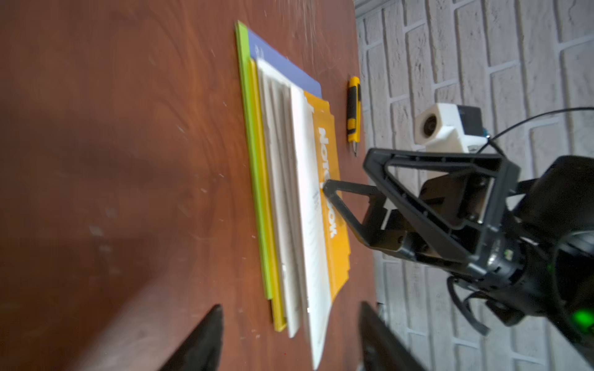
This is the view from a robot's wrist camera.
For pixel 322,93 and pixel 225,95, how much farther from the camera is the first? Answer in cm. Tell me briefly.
14.6 cm farther.

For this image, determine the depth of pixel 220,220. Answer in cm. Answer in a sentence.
It's 14.4 cm away.

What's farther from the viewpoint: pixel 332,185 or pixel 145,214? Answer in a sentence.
That would be pixel 332,185.

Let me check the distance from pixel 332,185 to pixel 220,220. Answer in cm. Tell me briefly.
Approximately 14.1 cm.

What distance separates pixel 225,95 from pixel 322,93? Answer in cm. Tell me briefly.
Looks like 18.5 cm.

